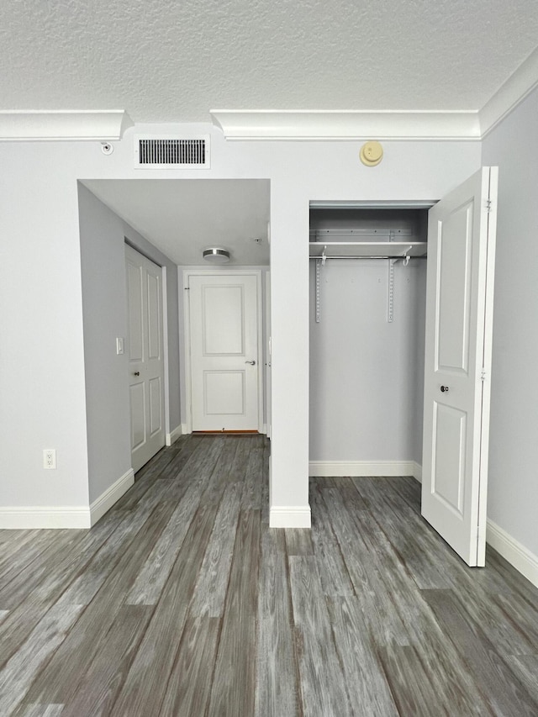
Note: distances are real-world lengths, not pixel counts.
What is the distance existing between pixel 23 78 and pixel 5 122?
1.36ft

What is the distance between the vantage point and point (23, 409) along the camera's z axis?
2037 millimetres

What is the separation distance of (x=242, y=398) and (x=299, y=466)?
217cm

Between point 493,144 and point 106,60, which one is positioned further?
point 493,144

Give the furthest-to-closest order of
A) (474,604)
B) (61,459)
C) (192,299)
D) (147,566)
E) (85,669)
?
(192,299) > (61,459) > (147,566) > (474,604) > (85,669)

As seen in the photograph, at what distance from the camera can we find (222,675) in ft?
3.68

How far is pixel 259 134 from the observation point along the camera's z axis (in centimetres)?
192

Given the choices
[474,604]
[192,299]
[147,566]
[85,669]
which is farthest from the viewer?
[192,299]

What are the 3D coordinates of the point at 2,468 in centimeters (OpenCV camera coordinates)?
(-162, 67, 205)

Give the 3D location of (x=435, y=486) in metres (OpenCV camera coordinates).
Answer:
(0.97, 0.75, 1.98)

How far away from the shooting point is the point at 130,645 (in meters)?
1.23

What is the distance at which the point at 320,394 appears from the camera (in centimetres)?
273

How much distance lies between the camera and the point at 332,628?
4.29 feet

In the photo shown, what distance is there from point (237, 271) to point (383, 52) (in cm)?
269

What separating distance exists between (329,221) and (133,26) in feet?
5.44

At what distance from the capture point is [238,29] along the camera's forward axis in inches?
53.1

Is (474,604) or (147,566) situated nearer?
(474,604)

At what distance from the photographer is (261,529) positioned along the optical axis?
6.58 feet

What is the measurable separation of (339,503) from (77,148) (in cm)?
274

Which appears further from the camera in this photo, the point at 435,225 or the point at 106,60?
the point at 435,225

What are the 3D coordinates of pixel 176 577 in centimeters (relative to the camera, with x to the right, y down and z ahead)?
(-44, 104, 161)

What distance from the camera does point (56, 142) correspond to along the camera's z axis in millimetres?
1950

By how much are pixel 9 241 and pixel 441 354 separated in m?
2.59
